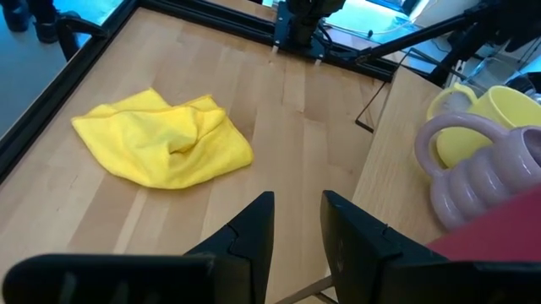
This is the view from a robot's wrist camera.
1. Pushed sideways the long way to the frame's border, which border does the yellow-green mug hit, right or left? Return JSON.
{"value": "left"}
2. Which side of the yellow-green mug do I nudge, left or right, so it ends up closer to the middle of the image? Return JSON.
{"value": "right"}
